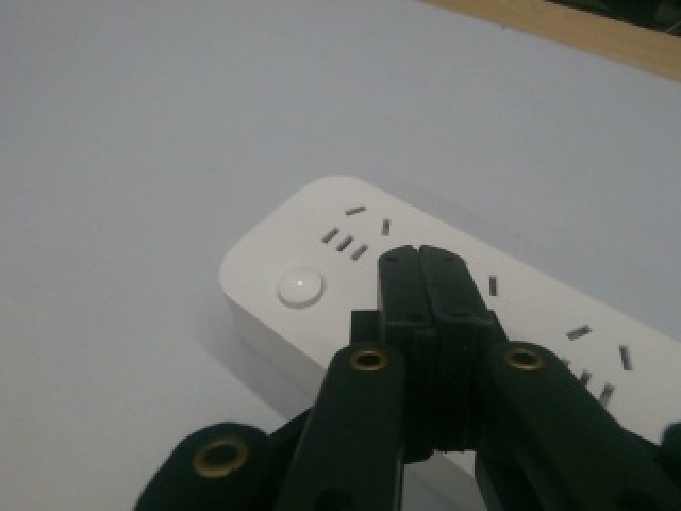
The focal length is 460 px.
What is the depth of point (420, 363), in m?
0.075
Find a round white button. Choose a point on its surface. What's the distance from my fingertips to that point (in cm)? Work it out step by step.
Where the fingertips would meet: pixel (401, 282), depth ≈ 11.2 cm
Round white button: pixel (301, 288), depth ≈ 14.7 cm
Ahead = object depth - fingertip depth = 14.7 - 11.2 = 3.5 cm
Right of the fingertips ≈ -2.9 cm
Down from the fingertips ≈ 0.4 cm
Straight-line distance = √(ahead² + right² + down²) = √(3.5² + (-2.9)² + 0.4²) = 4.6 cm
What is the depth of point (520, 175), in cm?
22.5
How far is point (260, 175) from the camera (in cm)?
22.8
